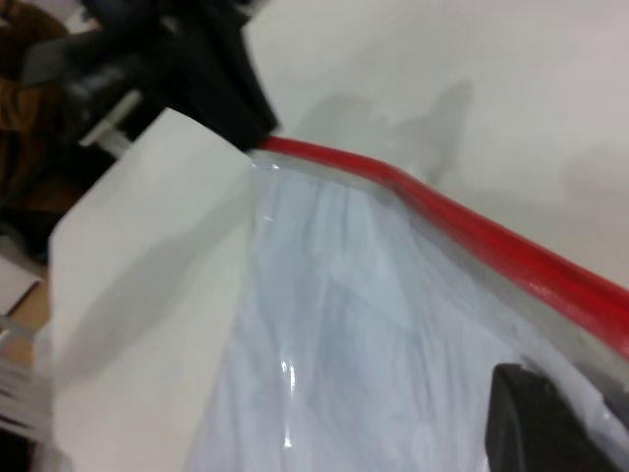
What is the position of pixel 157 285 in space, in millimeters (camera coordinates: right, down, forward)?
(-140, 41, 553)

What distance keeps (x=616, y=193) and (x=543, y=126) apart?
0.232ft

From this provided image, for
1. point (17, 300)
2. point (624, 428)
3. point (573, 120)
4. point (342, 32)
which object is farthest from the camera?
point (17, 300)

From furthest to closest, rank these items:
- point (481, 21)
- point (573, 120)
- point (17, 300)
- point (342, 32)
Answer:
point (17, 300)
point (342, 32)
point (481, 21)
point (573, 120)

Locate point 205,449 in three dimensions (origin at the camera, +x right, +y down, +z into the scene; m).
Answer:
(-0.067, 0.135, 0.389)

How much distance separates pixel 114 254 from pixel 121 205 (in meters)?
0.084

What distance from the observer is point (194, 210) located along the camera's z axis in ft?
1.919

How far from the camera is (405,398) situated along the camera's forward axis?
298 millimetres

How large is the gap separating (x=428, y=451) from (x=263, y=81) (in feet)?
1.511

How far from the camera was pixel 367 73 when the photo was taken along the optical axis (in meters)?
0.507

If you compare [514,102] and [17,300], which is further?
[17,300]

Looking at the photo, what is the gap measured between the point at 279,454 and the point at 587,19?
1.043 feet

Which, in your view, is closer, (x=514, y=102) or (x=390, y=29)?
(x=514, y=102)

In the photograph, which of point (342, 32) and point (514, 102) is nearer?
point (514, 102)

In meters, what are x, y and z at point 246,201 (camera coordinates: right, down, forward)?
(-0.056, -0.036, 0.529)

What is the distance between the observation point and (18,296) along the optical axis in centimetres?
305.0

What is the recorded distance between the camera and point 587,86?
0.340 m

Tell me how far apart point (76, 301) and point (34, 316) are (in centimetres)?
243.1

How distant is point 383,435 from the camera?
299 mm

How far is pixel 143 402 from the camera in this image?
1.532ft

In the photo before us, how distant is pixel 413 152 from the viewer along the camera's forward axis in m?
0.414

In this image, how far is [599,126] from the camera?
319 mm

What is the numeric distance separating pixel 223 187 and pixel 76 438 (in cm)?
25.3
